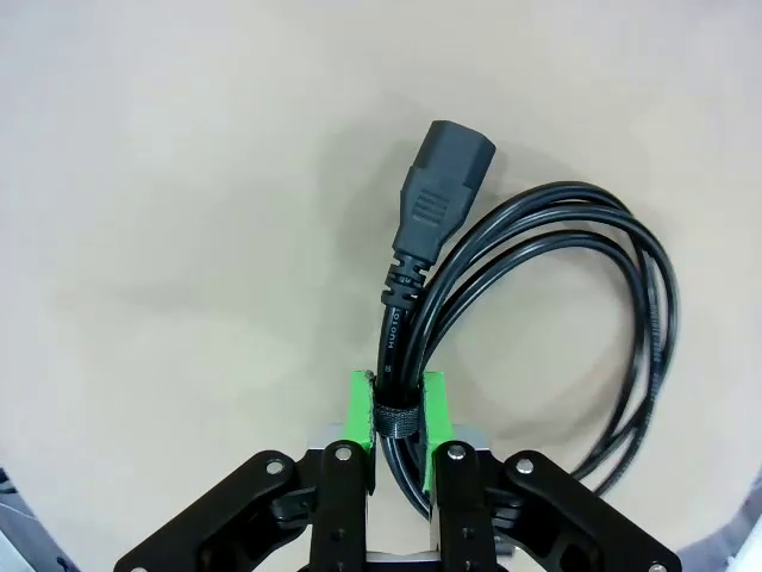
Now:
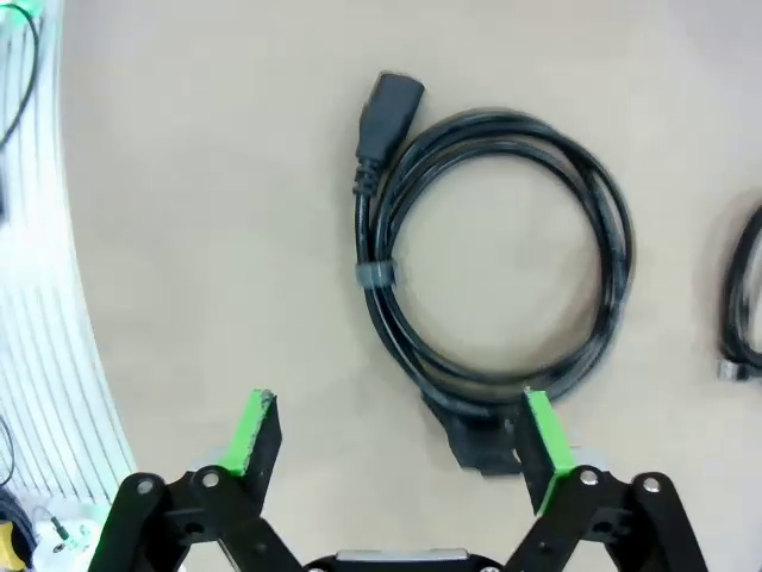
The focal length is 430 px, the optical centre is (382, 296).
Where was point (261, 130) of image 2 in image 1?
out of view
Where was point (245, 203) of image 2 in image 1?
out of view
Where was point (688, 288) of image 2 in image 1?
out of view
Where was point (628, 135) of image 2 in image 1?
out of view
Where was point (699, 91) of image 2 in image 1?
out of view
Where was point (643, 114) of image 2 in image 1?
out of view
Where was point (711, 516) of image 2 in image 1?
[666, 197]
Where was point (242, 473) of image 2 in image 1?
on the gripper
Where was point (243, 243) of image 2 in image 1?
out of view
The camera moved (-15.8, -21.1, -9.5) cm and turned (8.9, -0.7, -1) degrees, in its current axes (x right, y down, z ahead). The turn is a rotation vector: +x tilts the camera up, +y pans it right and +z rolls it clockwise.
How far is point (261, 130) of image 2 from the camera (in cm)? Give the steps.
In image 1: out of view, so can't triangulate
Depth ≈ 20.3 cm
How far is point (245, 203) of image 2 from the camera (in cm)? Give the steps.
In image 1: out of view, so can't triangulate
Depth ≈ 21.1 cm
